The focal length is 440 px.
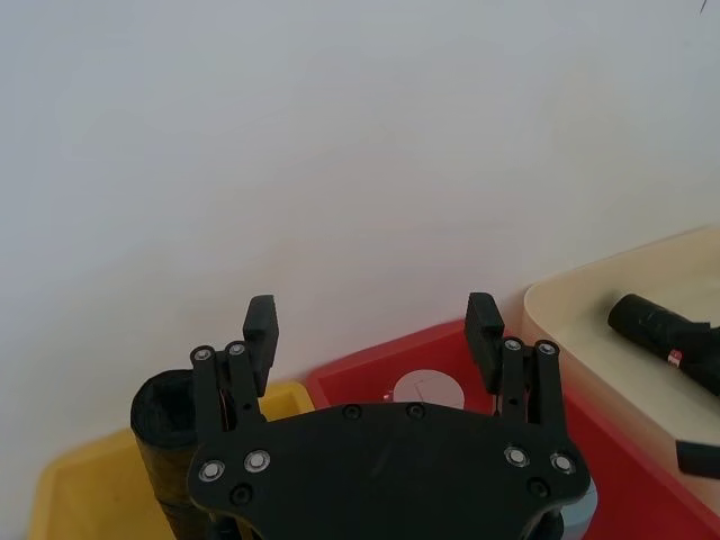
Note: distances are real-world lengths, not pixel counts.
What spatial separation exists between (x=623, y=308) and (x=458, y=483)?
1.509 feet

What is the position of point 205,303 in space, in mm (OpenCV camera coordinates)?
(-98, 20, 282)

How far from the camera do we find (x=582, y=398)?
326 millimetres

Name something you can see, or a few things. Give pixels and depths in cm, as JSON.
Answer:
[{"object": "yellow bin", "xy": [106, 488], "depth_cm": 29.8}]

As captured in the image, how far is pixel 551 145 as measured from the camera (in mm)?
369

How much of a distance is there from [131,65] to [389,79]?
0.14m

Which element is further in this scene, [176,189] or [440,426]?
[176,189]

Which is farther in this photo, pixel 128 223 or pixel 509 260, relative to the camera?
pixel 509 260

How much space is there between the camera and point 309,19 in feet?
0.78

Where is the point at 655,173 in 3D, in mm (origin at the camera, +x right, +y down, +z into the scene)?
(294, -97, 435)

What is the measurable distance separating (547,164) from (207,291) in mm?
295

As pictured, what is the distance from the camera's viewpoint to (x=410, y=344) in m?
0.38

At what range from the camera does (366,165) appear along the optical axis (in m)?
0.29

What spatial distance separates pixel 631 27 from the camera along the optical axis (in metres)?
0.33

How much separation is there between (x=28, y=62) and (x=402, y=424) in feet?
0.72

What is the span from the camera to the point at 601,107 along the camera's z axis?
0.36m

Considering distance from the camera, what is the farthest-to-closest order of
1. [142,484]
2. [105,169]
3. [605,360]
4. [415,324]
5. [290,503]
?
[605,360]
[415,324]
[142,484]
[105,169]
[290,503]

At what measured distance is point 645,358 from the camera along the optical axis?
46.2 centimetres
